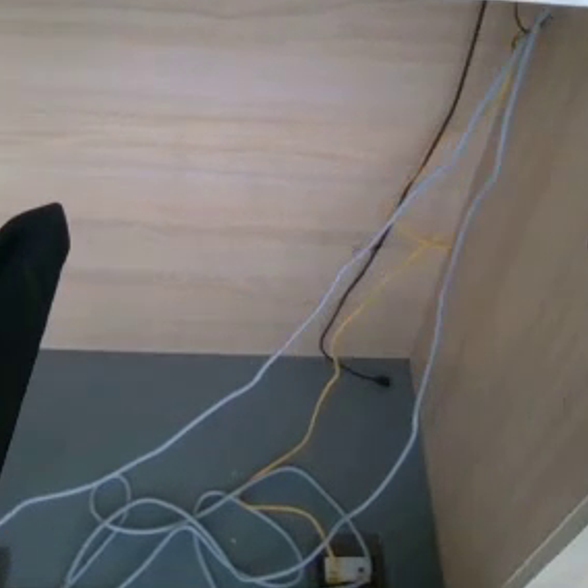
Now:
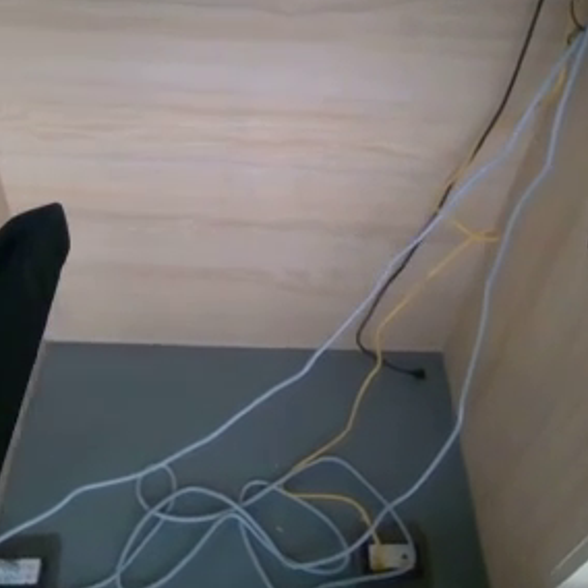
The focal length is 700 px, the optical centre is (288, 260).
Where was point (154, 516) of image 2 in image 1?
[106, 528]
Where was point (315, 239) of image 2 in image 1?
[270, 246]
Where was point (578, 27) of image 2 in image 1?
[522, 30]
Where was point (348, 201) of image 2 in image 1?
[301, 208]
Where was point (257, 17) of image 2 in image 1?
[195, 22]
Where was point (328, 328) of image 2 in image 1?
[282, 334]
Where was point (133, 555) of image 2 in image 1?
[83, 569]
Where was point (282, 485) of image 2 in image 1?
[238, 496]
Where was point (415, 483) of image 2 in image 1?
[373, 493]
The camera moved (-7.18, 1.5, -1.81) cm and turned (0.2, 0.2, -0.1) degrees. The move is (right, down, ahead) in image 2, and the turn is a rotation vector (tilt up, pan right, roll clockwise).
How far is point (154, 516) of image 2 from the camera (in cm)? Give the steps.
Match in image 1: (106, 528)
Lens distortion: small
Corrected for the turn = (106, 528) rotated by (-0.2, -0.2, 0.1) degrees = (103, 531)
Shift in x = 103 − 154 = -51 px
Pixels from centre = 103 − 288 = -185 px
Depth = (focal length × move right − pixels from centre × move ahead) / shift = (700 × (-7.18) − (-185) × (-1.81)) / (-51) = (-5026 − 334.85) / (-51) = -5360.85 / (-51) = 105.1 cm
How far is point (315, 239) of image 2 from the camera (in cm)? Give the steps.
Match in image 1: (270, 246)
Lens distortion: small
Corrected for the turn = (270, 246) rotated by (-0.2, -0.2, 0.1) degrees = (268, 248)
Shift in x = 268 − 315 = -47 px
Pixels from centre = 268 − 288 = -20 px
Depth = (focal length × move right − pixels from centre × move ahead) / shift = (700 × (-7.18) − (-20) × (-1.81)) / (-47) = (-5026 − 36.2) / (-47) = -5062.2 / (-47) = 107.7 cm
